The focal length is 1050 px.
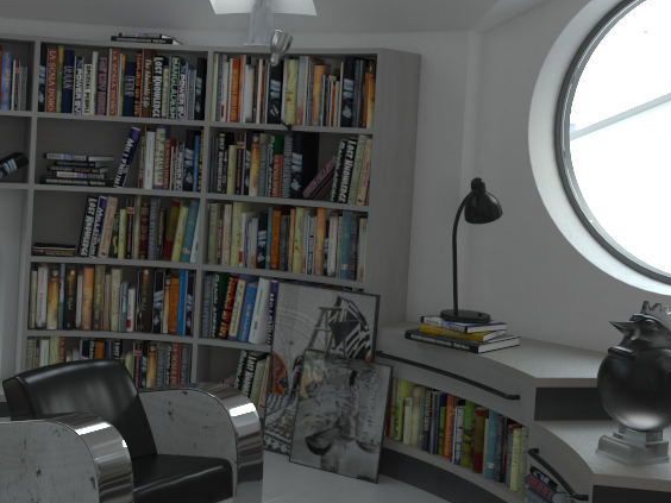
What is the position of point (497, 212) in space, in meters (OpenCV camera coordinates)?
(0.74, -0.18, 4.94)

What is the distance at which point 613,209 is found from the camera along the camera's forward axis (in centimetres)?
2490

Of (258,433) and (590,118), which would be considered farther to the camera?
(590,118)

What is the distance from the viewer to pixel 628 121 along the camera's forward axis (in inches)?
972

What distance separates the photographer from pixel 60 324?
18.2 feet

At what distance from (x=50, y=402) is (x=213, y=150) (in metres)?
2.16

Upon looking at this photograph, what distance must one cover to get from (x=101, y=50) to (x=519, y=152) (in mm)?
2327

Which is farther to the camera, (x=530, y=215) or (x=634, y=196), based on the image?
(x=634, y=196)

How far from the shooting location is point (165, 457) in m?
3.87

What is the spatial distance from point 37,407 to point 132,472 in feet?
1.71

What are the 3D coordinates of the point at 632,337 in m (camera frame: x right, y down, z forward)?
(1.04, 0.30, 3.84)

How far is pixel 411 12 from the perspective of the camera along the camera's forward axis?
523 cm

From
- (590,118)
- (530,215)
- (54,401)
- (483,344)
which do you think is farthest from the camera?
(590,118)

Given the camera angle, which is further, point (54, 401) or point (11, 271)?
point (11, 271)

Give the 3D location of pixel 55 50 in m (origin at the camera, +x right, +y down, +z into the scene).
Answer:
(-1.46, -1.05, 5.37)

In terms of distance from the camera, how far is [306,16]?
5.52 m

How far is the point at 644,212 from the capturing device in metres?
24.6

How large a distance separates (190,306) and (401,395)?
48.9 inches

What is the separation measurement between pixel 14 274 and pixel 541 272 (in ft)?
9.24

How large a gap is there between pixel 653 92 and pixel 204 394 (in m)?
33.7

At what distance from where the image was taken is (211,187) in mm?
5553

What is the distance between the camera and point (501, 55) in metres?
5.22

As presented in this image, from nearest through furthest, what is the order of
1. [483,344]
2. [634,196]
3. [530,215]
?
[483,344], [530,215], [634,196]
